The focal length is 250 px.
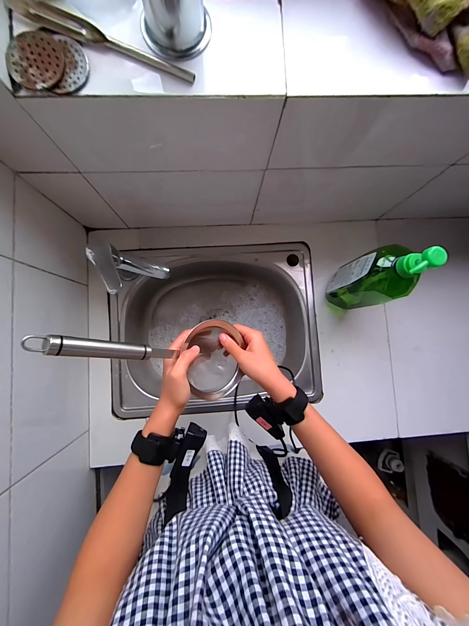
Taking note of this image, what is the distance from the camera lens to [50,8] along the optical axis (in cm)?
26.0

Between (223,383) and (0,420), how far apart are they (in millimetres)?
316

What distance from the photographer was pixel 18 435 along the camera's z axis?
483 millimetres

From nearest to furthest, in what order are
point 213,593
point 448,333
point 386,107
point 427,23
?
point 213,593, point 427,23, point 386,107, point 448,333

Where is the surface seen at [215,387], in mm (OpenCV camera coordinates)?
(-30, 115, 384)

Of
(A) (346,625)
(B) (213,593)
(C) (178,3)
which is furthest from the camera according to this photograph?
(C) (178,3)

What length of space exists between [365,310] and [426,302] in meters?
0.28

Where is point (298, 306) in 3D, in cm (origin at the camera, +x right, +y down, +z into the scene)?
(16.1, -1.6, 62.9)

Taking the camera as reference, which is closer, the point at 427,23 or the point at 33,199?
the point at 427,23

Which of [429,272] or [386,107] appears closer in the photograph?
[386,107]

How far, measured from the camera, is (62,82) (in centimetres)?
26.3

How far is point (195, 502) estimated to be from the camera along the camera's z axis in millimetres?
364

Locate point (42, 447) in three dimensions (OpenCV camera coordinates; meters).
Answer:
(-0.391, 0.274, 0.507)

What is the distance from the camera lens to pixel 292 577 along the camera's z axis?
0.18 meters

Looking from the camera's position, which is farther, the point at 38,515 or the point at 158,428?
the point at 38,515

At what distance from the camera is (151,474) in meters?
0.32

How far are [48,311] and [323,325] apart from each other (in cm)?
57.5

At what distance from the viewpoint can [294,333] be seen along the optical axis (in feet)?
2.17

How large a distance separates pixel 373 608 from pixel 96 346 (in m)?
0.30

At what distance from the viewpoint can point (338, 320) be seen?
0.62m

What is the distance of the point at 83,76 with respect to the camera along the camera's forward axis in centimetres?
26.6

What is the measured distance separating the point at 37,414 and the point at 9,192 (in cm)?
41.7

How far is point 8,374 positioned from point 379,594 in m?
0.48
